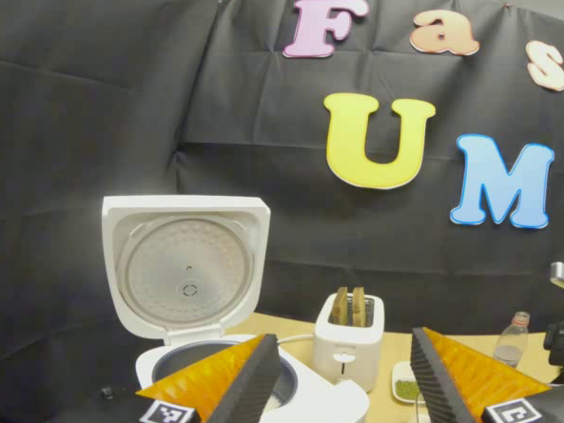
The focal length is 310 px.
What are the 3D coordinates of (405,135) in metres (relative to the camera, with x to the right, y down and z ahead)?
(0.378, -0.272, 0.859)

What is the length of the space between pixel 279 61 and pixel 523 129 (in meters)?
0.907

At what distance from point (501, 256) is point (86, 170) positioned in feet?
4.328

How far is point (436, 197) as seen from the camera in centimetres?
84.6

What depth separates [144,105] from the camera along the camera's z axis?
89.7cm

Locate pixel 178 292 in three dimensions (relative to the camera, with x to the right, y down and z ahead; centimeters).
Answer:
(-17.4, 14.8, 46.3)

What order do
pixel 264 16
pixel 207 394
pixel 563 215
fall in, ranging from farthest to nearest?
pixel 264 16 > pixel 563 215 > pixel 207 394

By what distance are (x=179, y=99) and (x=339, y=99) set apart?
588mm

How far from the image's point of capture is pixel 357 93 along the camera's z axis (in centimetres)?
90.6

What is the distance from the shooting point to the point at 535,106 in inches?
27.88

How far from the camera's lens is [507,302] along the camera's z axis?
2.548 feet

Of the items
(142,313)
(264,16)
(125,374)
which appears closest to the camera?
(142,313)

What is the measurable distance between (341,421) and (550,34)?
4.935ft

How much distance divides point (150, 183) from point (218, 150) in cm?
27.2

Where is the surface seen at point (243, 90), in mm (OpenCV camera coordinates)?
(-154, -489, 1016)

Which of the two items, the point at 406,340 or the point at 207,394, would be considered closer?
the point at 207,394

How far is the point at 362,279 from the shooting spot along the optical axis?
927mm

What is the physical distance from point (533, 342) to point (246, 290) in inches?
34.30

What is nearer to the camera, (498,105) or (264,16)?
(498,105)

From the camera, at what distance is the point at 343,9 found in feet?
2.957

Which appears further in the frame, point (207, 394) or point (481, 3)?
point (481, 3)

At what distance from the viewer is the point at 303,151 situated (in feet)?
3.154

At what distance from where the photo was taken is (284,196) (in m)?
0.983
